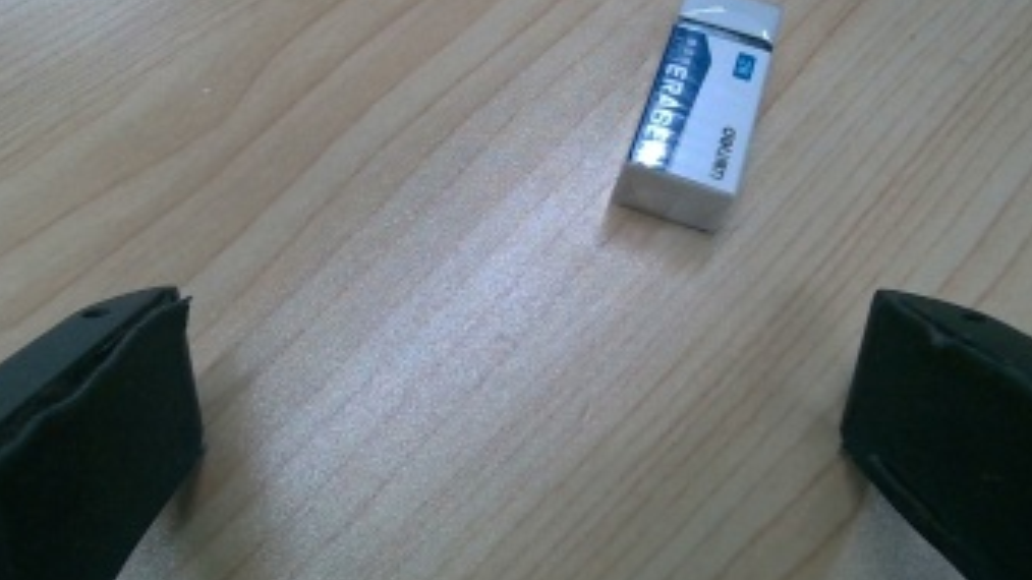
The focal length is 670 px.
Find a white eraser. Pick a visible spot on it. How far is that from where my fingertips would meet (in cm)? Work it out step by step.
Where the fingertips would meet: pixel (538, 335), depth ≈ 11.2 cm
White eraser: pixel (700, 102), depth ≈ 10.5 cm
Forward = object depth − fingertip depth = 10.5 − 11.2 = -0.7 cm
Right of the fingertips ≈ 2.5 cm
Down from the fingertips ≈ -3.7 cm
Straight-line distance = √(forward² + right² + down²) = √((-0.7)² + 2.5² + (-3.7)²) = 4.5 cm
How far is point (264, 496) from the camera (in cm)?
9.2
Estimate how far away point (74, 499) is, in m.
0.064
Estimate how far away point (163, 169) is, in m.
0.113
